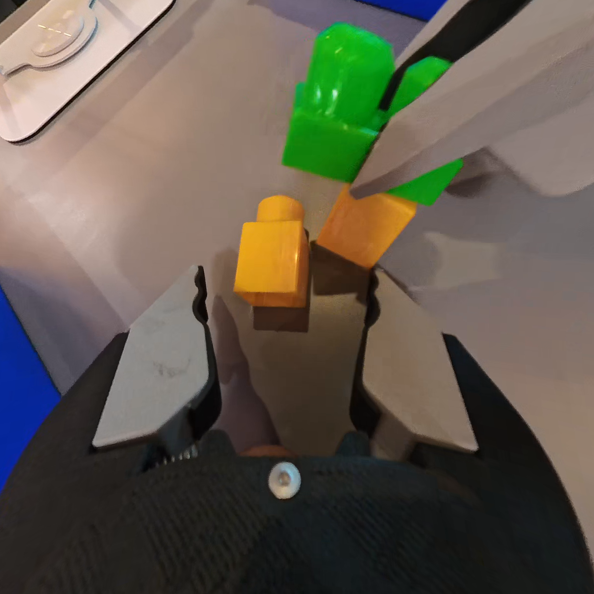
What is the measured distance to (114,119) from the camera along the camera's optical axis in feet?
0.744

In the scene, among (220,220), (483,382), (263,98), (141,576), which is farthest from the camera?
(263,98)

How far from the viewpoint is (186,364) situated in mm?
77

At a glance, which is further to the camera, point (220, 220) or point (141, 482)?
point (220, 220)

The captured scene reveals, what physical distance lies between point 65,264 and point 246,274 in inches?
6.31

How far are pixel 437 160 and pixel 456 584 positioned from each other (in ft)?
0.306

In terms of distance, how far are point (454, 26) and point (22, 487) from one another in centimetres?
16.9

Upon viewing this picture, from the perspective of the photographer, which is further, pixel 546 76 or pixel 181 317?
pixel 181 317

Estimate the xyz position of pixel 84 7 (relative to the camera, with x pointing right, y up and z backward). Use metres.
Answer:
(-0.224, 0.307, -0.270)

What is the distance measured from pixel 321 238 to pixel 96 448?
112 millimetres

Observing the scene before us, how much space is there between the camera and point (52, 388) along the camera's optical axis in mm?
163

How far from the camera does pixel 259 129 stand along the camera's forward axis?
197mm

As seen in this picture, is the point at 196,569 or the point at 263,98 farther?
the point at 263,98

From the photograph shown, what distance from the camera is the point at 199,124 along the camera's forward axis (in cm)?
20.8

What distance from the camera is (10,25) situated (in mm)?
304

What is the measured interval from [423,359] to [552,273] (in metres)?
0.111

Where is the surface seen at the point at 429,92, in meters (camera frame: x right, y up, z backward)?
(0.037, 0.058, -0.076)

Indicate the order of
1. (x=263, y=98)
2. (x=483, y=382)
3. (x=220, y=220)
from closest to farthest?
(x=483, y=382)
(x=220, y=220)
(x=263, y=98)

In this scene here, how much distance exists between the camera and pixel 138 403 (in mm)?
66

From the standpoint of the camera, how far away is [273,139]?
0.192m

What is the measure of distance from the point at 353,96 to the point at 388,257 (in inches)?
3.50

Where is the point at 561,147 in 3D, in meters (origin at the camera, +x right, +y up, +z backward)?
(0.077, 0.044, -0.082)

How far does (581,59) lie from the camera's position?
56 millimetres
